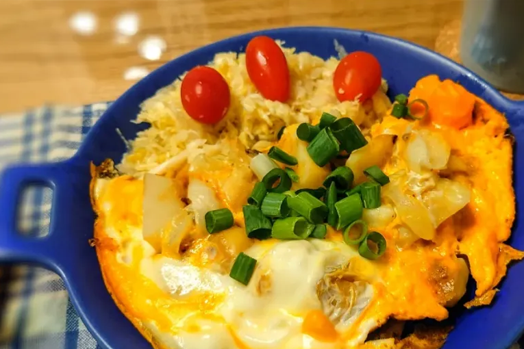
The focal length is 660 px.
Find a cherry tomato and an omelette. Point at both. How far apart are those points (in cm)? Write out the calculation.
Cherry tomato: at (268, 68), depth ≈ 30.0 cm
Omelette: at (313, 239), depth ≈ 25.3 cm
Difference in the image plane ≈ 7.8 cm
Depth difference = 30.0 − 25.3 = 4.7 cm
Total distance = √(difference in the image plane² + depth difference²) = √(7.8² + 4.7²) = 9.1 cm
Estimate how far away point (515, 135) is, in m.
0.282
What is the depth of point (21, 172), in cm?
26.6
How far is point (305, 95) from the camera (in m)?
0.312
